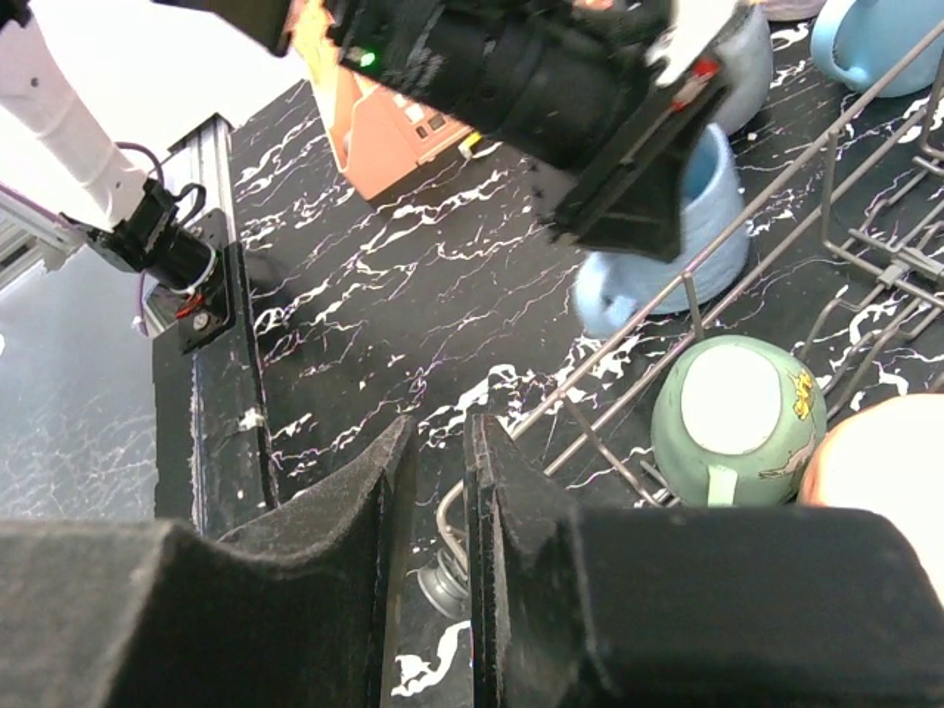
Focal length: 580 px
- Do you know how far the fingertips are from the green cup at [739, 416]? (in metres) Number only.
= 0.166
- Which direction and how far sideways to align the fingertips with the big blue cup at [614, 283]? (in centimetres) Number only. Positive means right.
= +9.2
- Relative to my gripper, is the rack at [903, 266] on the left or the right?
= right
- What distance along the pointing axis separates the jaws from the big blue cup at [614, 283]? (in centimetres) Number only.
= 16.2
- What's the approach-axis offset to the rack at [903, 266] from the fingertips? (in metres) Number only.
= 0.157
